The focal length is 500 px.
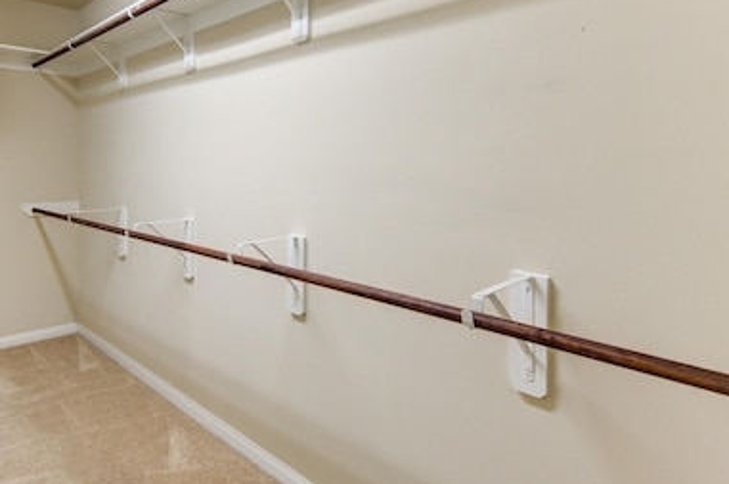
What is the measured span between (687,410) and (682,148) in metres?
0.54

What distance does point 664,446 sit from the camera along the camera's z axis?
124cm

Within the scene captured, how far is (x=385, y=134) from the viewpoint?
1.56m

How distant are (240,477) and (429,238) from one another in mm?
1278

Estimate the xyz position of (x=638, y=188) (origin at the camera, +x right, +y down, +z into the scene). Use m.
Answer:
(0.58, -0.13, 1.21)

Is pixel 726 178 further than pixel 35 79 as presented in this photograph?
No

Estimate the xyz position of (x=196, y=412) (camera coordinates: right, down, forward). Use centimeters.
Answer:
(-83, 81, 241)

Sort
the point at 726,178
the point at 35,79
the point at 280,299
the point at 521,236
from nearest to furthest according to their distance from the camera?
the point at 726,178
the point at 521,236
the point at 280,299
the point at 35,79

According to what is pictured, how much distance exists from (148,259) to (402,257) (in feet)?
5.54

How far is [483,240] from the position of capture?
1.42m

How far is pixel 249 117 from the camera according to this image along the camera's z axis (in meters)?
1.96

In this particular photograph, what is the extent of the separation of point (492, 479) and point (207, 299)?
4.52ft

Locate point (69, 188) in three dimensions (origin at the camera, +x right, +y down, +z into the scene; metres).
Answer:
(-2.10, -0.37, 3.20)

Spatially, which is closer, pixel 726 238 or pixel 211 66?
pixel 726 238

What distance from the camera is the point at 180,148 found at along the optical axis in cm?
230

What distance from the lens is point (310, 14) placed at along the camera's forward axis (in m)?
1.69

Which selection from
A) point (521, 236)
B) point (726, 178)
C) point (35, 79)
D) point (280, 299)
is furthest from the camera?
point (35, 79)

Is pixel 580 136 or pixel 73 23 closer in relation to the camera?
pixel 580 136

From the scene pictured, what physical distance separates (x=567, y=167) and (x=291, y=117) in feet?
3.14

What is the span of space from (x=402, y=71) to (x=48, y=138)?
9.04 feet

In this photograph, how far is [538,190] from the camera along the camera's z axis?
1324 millimetres

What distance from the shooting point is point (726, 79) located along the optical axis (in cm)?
109

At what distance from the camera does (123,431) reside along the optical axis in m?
2.25
